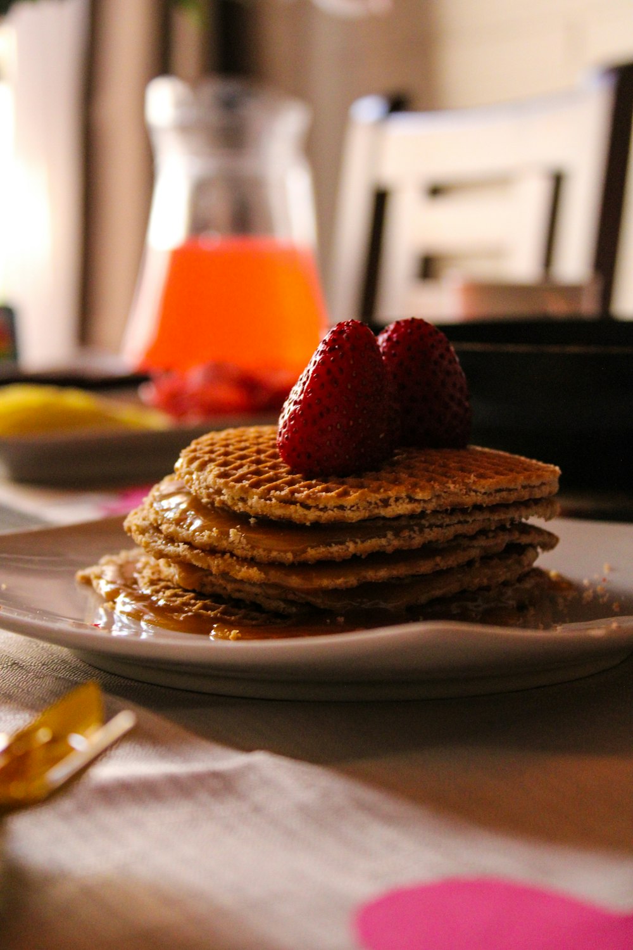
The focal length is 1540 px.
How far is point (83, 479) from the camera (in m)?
0.779
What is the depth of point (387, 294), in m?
1.478
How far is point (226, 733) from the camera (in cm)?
39.9
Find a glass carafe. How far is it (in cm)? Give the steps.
Pixel: (226, 233)
Opposite edges: (226, 79), (231, 364)
Size in pixels = sqrt((231 - 226)^2 + (364 - 79)^2) = 285 px
Physical size ≈ 23.0 cm
Distance from the camera = focal length * physical size / size in pixels = 1540 * 23.0 / 285 = 124.3 cm
